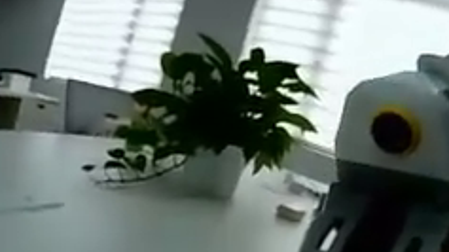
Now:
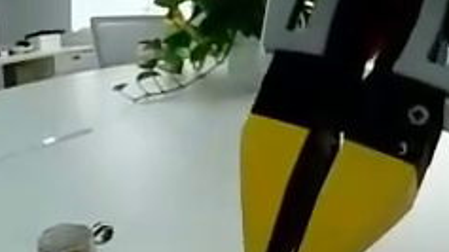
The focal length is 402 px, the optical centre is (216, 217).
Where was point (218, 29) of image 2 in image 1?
[184, 138]
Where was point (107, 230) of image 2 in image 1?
out of view
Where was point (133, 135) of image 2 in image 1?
[97, 220]
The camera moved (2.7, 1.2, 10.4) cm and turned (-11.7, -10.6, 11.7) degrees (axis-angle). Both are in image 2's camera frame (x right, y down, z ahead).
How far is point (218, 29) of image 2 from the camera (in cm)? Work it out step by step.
Match in image 1: (184, 138)
Lens distortion: too large to triangulate
Depth by eye ≈ 69.2 cm
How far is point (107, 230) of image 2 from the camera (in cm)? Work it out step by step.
Match in image 1: out of view, so can't triangulate
Depth by eye ≈ 13.7 cm
